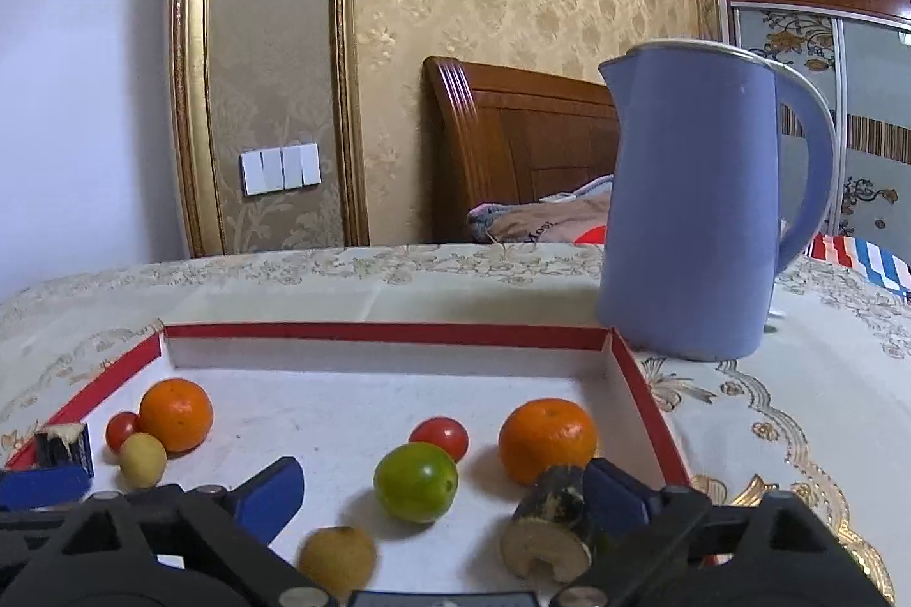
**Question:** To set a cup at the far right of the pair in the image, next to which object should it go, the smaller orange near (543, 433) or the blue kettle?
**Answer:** the blue kettle

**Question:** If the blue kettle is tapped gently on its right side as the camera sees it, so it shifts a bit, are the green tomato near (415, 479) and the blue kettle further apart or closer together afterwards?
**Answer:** closer together

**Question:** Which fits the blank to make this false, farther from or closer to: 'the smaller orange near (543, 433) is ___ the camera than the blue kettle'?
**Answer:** farther from

